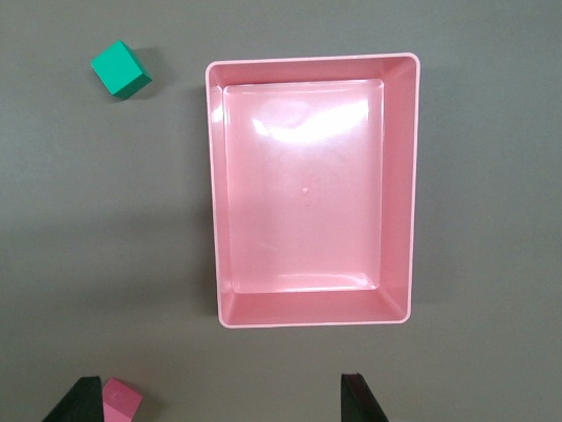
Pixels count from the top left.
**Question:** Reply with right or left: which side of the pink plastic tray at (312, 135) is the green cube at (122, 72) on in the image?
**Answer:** left

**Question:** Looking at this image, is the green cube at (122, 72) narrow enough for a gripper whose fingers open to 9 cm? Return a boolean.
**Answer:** true

